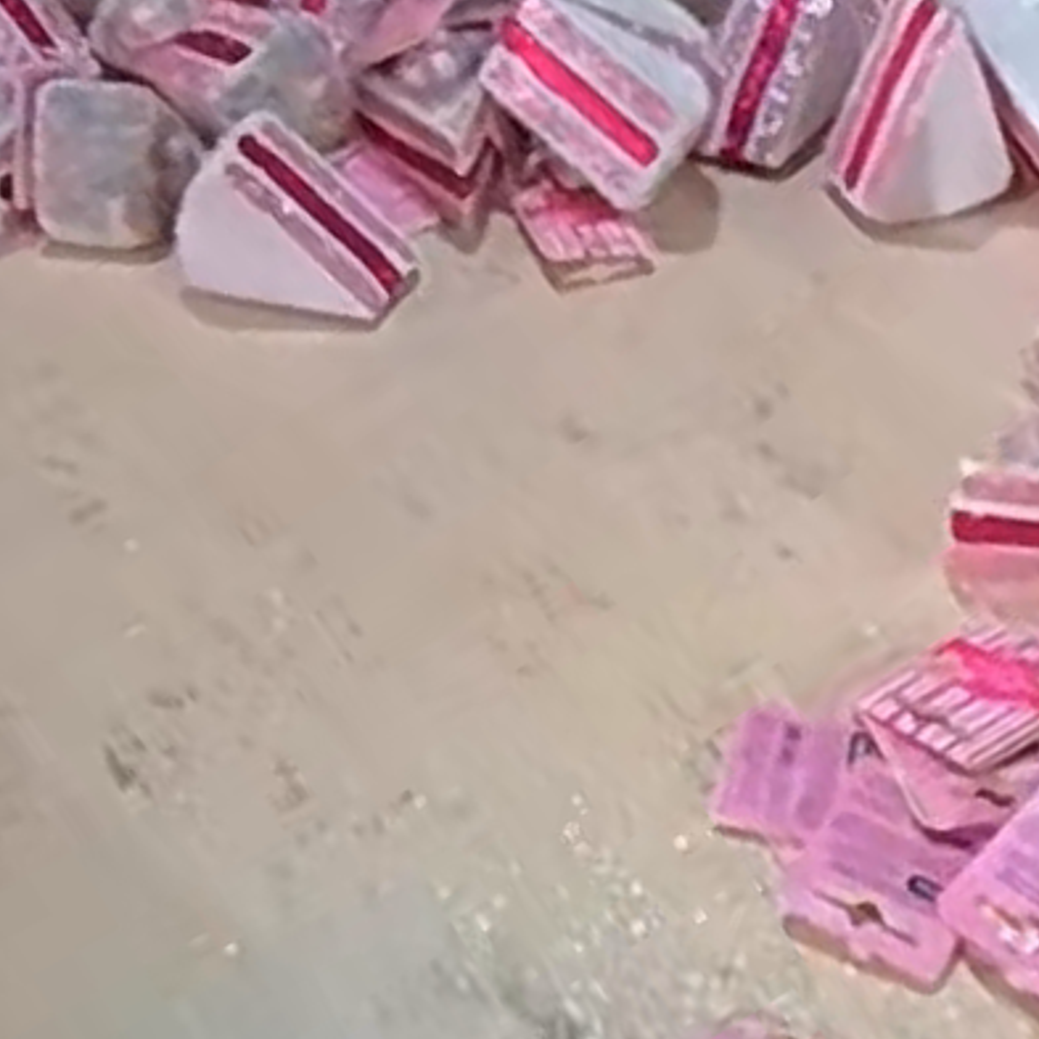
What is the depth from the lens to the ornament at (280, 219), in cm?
71.4
